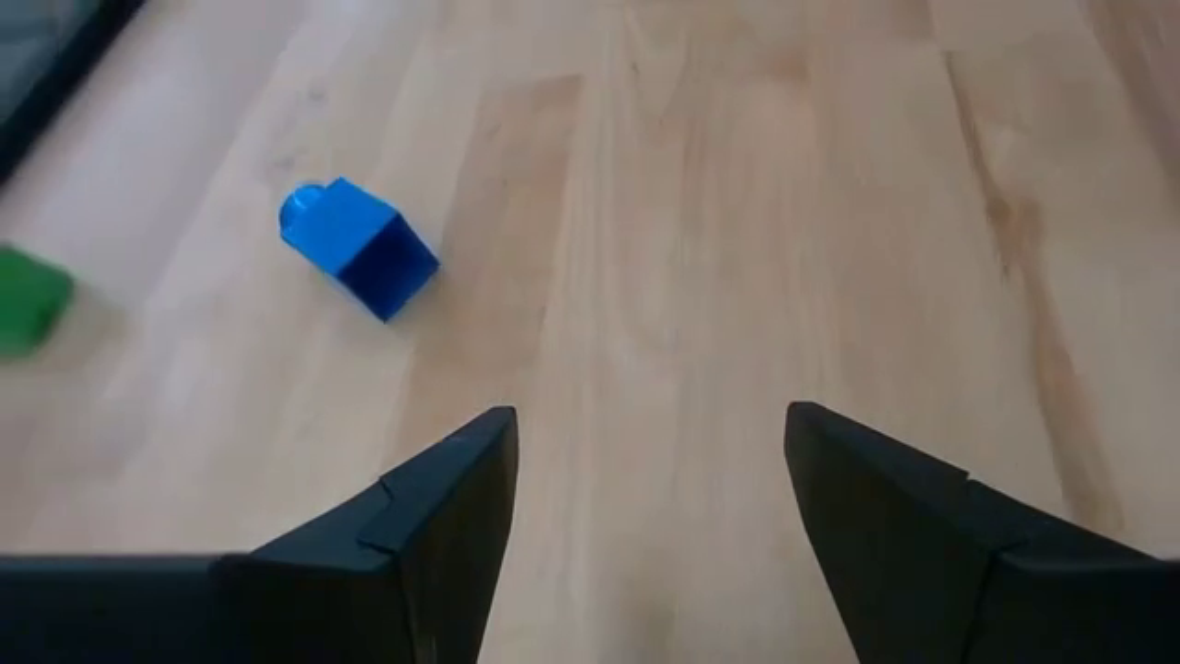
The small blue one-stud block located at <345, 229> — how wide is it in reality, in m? Roughly 0.031 m
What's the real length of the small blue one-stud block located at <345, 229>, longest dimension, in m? Roughly 0.060 m
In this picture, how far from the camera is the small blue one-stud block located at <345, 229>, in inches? Roughly 8.1 in
